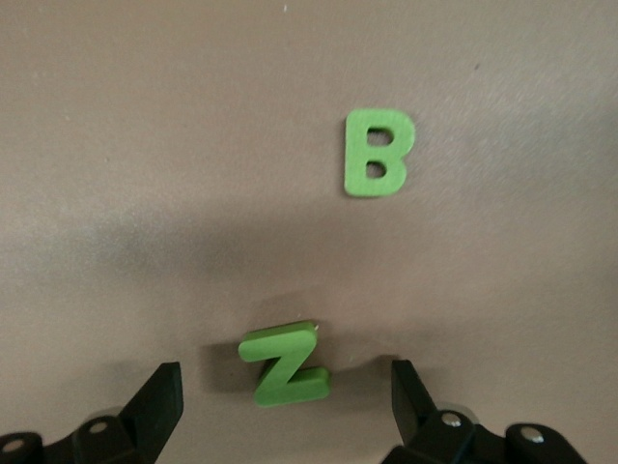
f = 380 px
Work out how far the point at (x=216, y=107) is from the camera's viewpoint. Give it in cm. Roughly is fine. ~15 centimetres
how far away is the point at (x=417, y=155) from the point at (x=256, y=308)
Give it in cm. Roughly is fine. ~9 centimetres
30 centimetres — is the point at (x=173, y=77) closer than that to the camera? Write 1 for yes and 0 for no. 1
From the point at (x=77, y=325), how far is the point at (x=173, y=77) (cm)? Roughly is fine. ~11 centimetres
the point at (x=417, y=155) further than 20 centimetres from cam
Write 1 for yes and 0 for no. 0
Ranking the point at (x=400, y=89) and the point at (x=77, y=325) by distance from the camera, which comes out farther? The point at (x=77, y=325)
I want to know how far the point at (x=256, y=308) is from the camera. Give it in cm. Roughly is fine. ~15 centimetres
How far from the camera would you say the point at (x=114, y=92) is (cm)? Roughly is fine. ~15 centimetres
